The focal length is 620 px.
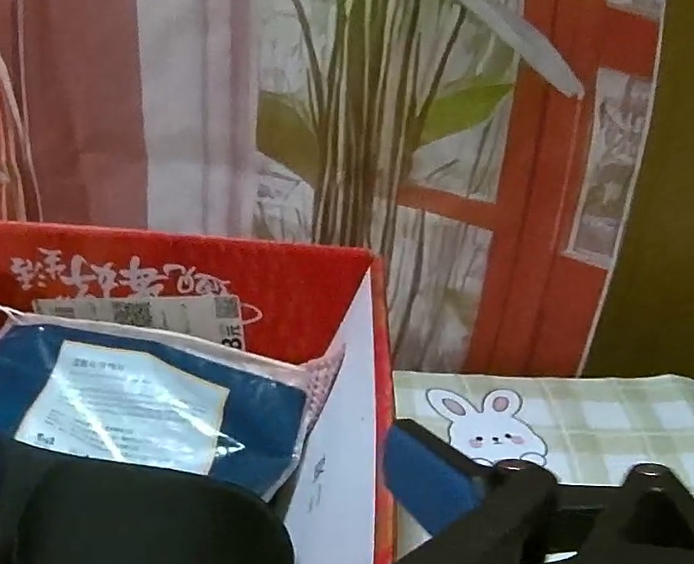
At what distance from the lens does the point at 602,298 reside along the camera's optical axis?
19.67 inches

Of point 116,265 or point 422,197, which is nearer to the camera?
point 116,265

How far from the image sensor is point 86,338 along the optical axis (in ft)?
0.983

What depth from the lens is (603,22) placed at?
1.315 feet

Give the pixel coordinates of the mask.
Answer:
(136,532)

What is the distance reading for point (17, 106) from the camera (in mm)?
475

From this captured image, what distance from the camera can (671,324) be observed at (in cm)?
50.6

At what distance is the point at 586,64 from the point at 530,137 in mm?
71

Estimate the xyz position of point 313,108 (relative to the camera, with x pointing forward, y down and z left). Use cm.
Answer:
(45.9, -12.9, 2.2)

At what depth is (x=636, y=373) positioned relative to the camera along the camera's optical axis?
20.72 inches

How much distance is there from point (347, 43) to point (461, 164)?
12.2 cm

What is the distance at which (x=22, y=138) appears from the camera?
0.491m

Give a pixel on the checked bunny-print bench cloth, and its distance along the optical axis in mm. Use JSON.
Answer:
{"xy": [597, 431], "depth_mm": 428}

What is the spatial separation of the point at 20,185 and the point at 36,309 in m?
0.218

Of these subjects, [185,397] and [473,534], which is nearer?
[473,534]

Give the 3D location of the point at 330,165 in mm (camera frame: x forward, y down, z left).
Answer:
(478, -89, 11)

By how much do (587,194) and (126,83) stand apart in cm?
37.3

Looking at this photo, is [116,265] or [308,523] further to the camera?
[116,265]

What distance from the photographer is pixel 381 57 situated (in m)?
0.434
